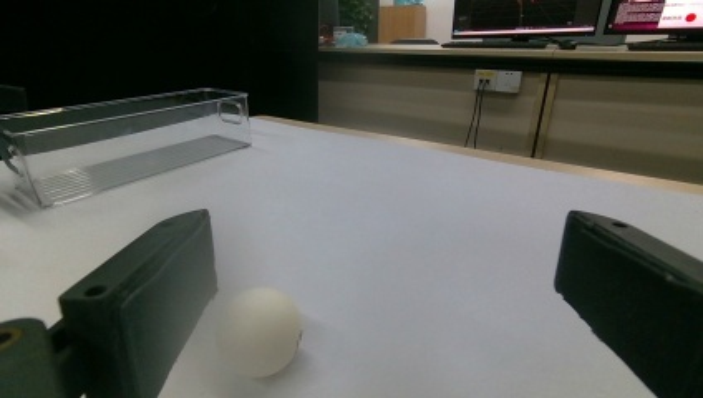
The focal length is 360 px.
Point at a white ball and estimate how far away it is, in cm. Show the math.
Pixel: (259, 335)
Edge pixels: (260, 289), (260, 377)
Apparent span = 377 - 289 = 88 px
Actual span: about 3.9 cm
Depth = focal length * actual span / apparent span = 360 * 3.9 / 88 = 16.0 cm
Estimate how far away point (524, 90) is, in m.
1.39
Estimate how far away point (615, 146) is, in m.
1.29
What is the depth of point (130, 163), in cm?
38.6
